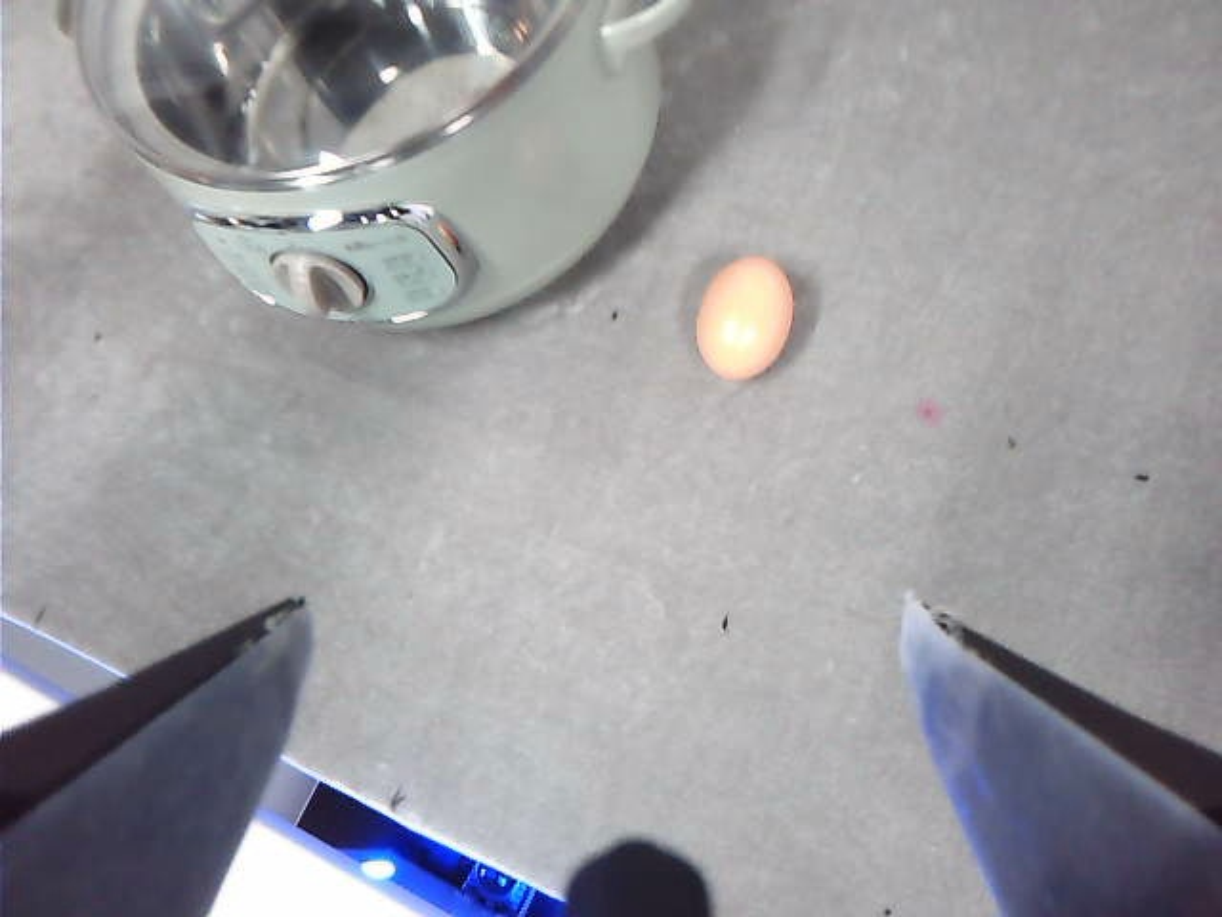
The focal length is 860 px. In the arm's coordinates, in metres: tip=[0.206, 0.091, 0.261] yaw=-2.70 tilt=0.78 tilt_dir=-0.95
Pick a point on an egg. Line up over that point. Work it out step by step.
Egg: at (745, 318)
Going straight down, the gripper lands at: (720, 744)
Error right in the picture: about 0.020 m
Error up in the picture: about 0.178 m
Picture right, in the arm's axes = (cos(yaw), sin(yaw)) = (cos(-2.70), sin(-2.70)) = (-0.904, -0.427)
Picture up, in the arm's axes = (-sin(yaw), cos(yaw)) = (0.427, -0.904)
Move = error right * picture right + error up * picture up = 0.020 * (-0.904, -0.427) + 0.178 * (0.427, -0.904) = (0.058, -0.169) m
New position = tip + move = (0.206, 0.091) + (0.058, -0.169) = (0.264, -0.078) m
Length of the move = sqrt(0.058^2 + (-0.169)^2) = 0.179 m
Lined up before the move (within 0.02 m)? 0.179 >= 0.02, so no
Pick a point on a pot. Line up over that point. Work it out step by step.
Pot: at (384, 172)
Going straight down, the gripper lands at: (720, 744)
Error right in the picture: about -0.113 m
Error up in the picture: about 0.196 m
Picture right, in the arm's axes = (cos(yaw), sin(yaw)) = (cos(-2.70), sin(-2.70)) = (-0.904, -0.427)
Picture up, in the arm's axes = (-sin(yaw), cos(yaw)) = (0.427, -0.904)
Move = error right * picture right + error up * picture up = -0.113 * (-0.904, -0.427) + 0.196 * (0.427, -0.904) = (0.186, -0.129) m
New position = tip + move = (0.206, 0.091) + (0.186, -0.129) = (0.392, -0.038) m
Length of the move = sqrt(0.186^2 + (-0.129)^2) = 0.226 m
Lined up before the move (within 0.02 m)? 0.226 >= 0.02, so no
